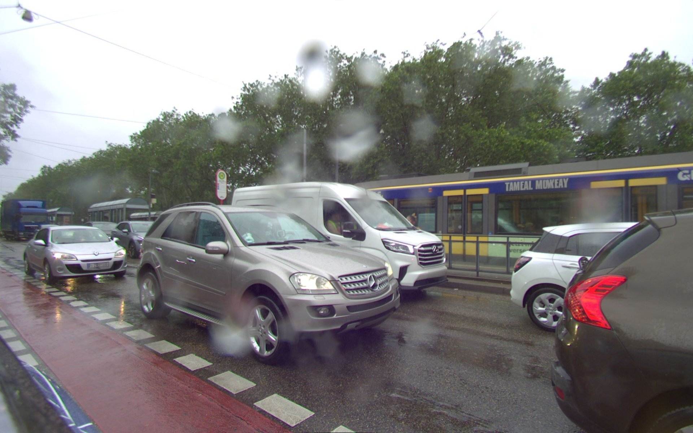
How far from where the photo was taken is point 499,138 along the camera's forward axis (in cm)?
3007

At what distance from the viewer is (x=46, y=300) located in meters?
6.97

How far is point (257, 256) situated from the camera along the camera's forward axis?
4.00 metres

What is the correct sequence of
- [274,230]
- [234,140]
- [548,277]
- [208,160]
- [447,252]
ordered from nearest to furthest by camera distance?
1. [548,277]
2. [274,230]
3. [447,252]
4. [234,140]
5. [208,160]

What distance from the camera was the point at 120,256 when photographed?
10015 mm

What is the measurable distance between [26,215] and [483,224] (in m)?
40.0

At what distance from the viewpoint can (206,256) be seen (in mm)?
4494

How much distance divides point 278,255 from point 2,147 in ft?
159

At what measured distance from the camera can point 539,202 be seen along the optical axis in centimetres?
1041

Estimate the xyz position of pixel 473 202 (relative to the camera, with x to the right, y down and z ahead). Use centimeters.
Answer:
(424, -38, 1157)

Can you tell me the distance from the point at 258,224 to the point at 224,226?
1273 mm

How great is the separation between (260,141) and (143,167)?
24.9 meters

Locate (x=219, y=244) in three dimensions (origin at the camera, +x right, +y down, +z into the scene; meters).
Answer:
(-1.46, 0.34, 4.32)

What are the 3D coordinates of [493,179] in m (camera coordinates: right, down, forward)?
(4.81, -1.10, 11.35)

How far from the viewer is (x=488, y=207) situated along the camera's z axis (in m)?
11.4

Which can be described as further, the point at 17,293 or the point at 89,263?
the point at 89,263

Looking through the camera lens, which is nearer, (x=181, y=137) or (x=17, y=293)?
(x=17, y=293)

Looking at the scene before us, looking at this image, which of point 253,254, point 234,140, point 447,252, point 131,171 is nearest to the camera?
point 253,254

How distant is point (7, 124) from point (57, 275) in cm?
3589

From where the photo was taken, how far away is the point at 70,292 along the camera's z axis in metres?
8.03

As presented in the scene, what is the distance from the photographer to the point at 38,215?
33877 mm

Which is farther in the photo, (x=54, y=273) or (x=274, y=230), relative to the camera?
(x=54, y=273)

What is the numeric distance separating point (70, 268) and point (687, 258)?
11021mm
